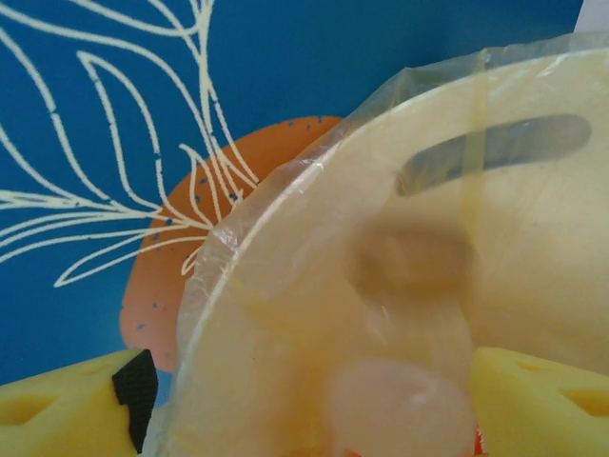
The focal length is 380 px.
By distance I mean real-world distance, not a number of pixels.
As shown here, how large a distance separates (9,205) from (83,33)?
0.051m

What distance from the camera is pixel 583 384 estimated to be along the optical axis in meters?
0.070

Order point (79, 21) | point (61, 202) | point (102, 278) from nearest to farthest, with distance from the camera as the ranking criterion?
point (79, 21), point (61, 202), point (102, 278)

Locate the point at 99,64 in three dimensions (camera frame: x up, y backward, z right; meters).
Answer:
(0.041, -0.092, -0.051)

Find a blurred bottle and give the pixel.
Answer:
(399, 409)

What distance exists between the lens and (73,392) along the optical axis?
0.069m

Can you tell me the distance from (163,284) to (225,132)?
66mm

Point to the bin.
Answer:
[533, 247]

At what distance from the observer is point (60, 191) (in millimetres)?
105

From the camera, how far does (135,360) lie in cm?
8.5

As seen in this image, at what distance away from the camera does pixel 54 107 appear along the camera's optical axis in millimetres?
92

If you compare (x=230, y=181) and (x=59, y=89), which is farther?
(x=230, y=181)

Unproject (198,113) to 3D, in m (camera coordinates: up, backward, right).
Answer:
(0.035, -0.113, -0.032)

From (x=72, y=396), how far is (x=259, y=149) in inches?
3.61

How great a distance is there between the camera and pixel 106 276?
0.131 metres

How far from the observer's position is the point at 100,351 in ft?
0.498

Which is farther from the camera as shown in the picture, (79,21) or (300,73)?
(300,73)

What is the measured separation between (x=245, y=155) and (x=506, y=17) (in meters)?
0.128

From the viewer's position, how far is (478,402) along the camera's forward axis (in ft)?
0.296
